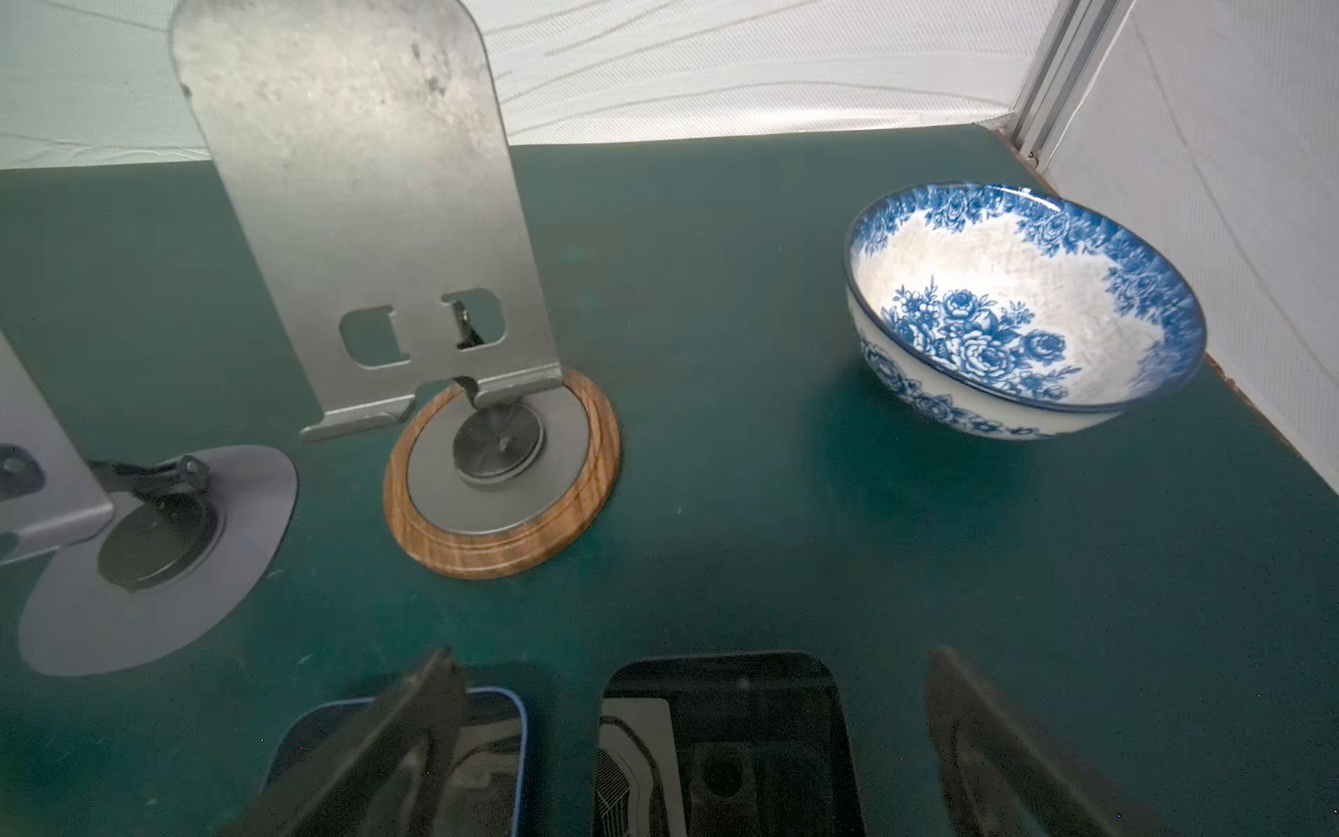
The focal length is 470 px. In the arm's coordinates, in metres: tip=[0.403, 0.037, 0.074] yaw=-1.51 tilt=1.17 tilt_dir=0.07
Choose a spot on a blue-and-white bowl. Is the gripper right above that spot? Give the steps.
Blue-and-white bowl: at (1029, 323)
Where the gripper would land: (686, 727)
Gap right in the image ≈ 0.155 m
Gap up in the image ≈ 0.140 m
Image right, in the arm's axes = (cos(yaw), sin(yaw)) = (cos(-1.51), sin(-1.51)) = (0.061, -0.998)
Image up, in the arm's axes = (-sin(yaw), cos(yaw)) = (0.998, 0.061)
Move = gap right × image right + gap up × image up = 0.155 × (0.061, -0.998) + 0.140 × (0.998, 0.061) = (0.149, -0.146) m
New position = tip + move = (0.403, 0.037) + (0.149, -0.146) = (0.552, -0.109) m
Length of the move = √(0.149² + (-0.146)²) = 0.209 m
Lined up (within 0.02 m)? 0.209 ≥ 0.02, so no
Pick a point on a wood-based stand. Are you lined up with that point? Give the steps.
Wood-based stand: at (462, 556)
Where the gripper would land: (686, 727)
Gap right in the image ≈ -0.081 m
Gap up in the image ≈ 0.050 m
Image right, in the arm's axes = (cos(yaw), sin(yaw)) = (cos(-1.51), sin(-1.51)) = (0.061, -0.998)
Image up, in the arm's axes = (-sin(yaw), cos(yaw)) = (0.998, 0.061)
Move = gap right × image right + gap up × image up = -0.081 × (0.061, -0.998) + 0.050 × (0.998, 0.061) = (0.045, 0.084) m
New position = tip + move = (0.403, 0.037) + (0.045, 0.084) = (0.448, 0.121) m
Length of the move = √(0.045² + 0.084²) = 0.095 m
Lined up (within 0.02 m)? 0.095 ≥ 0.02, so no
